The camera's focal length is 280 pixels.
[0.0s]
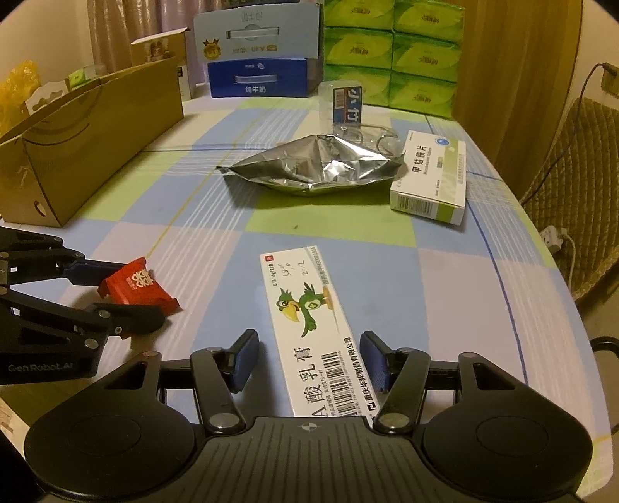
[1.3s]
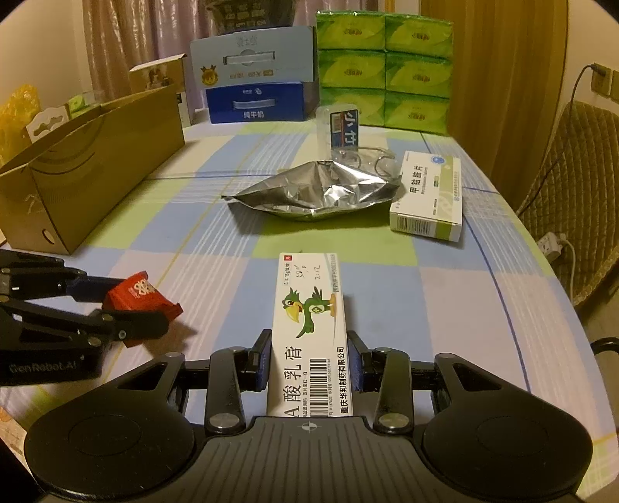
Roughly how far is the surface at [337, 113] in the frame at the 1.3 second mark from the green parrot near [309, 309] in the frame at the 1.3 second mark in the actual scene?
Between the surface at [337, 113] in the frame at the 1.3 second mark and the green parrot near [309, 309] in the frame at the 1.3 second mark, the distance is 29.9 centimeters.

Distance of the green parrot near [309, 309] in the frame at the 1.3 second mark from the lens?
The depth of the green parrot near [309, 309] in the frame at the 1.3 second mark is 14.3 centimeters.

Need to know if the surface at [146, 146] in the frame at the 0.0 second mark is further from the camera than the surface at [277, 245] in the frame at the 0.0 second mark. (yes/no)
Yes

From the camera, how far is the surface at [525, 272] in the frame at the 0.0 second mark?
The surface at [525, 272] in the frame at the 0.0 second mark sits 21.2 centimeters from the camera.

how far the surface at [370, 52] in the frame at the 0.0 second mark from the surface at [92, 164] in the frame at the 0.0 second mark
distance from the surface at [370, 52] in the frame at the 0.0 second mark to the surface at [92, 164] in the frame at the 0.0 second mark is roughly 50.0 centimeters

